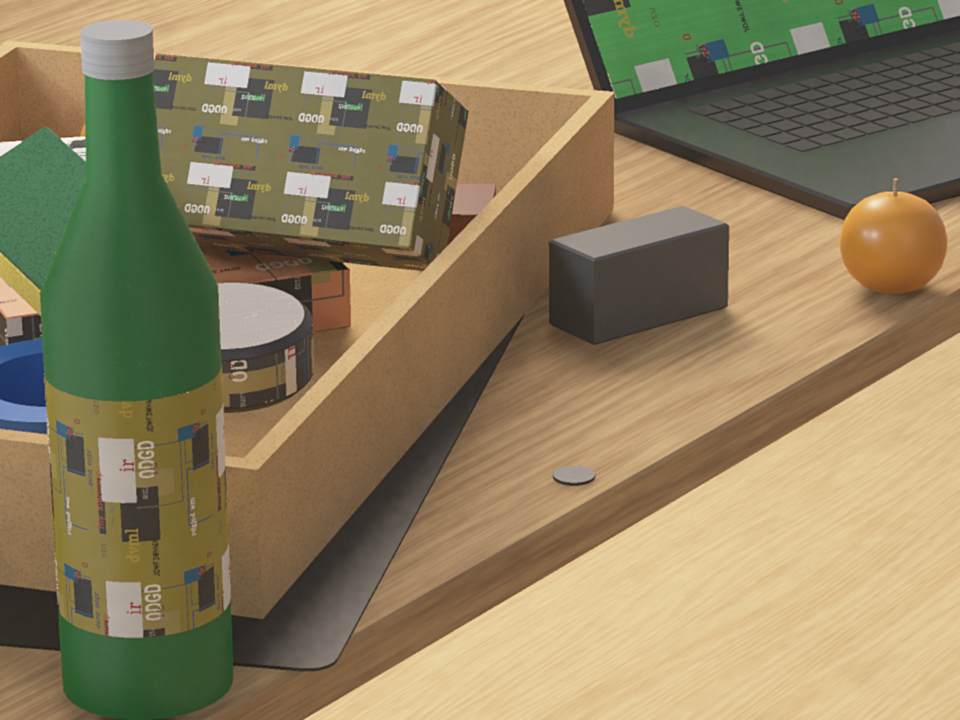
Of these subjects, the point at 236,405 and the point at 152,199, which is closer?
the point at 152,199

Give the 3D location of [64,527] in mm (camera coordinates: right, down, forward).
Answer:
(-179, 72, 1534)

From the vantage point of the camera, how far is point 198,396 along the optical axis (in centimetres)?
151.1

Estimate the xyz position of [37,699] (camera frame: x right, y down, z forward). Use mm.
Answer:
(-196, 150, 1575)

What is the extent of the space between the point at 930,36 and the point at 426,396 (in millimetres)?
757

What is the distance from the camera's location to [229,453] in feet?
5.97

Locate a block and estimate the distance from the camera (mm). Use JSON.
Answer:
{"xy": [638, 274], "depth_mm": 1971}

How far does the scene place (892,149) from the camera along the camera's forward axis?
2.25m

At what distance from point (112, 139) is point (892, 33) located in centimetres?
108.6

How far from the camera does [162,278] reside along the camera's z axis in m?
1.49

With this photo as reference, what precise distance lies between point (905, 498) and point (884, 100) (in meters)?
1.76

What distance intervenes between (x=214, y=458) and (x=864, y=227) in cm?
59.8

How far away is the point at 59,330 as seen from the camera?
1.50 meters

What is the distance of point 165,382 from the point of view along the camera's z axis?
1497 millimetres

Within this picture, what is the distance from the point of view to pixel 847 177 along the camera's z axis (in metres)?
2.20

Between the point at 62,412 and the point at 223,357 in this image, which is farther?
the point at 223,357

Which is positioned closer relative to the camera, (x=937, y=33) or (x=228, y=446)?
(x=228, y=446)

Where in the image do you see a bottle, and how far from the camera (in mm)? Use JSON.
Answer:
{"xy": [135, 416], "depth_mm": 1499}

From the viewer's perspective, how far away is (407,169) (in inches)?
75.25
